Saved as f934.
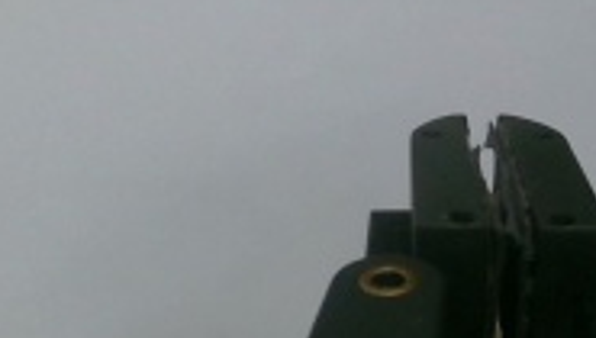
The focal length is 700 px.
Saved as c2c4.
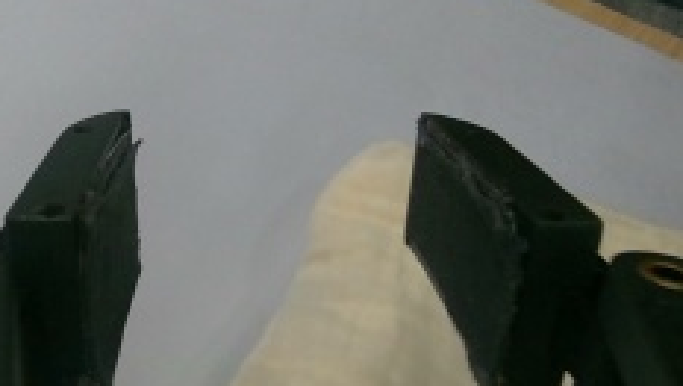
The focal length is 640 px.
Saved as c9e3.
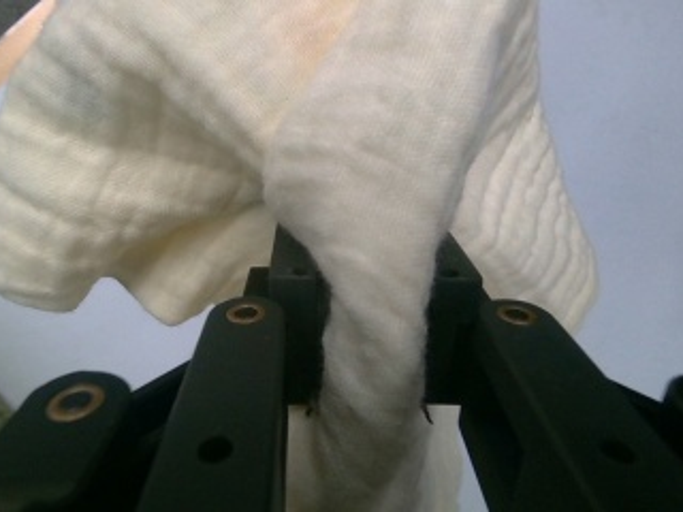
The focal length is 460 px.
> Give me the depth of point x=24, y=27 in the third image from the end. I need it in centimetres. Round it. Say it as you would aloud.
twenty-eight centimetres
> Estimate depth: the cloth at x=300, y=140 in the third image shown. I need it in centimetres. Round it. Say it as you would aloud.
nine centimetres
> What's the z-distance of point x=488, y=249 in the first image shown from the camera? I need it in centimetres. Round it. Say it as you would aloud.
eight centimetres
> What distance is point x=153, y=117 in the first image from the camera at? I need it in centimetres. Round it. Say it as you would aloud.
twenty-five centimetres
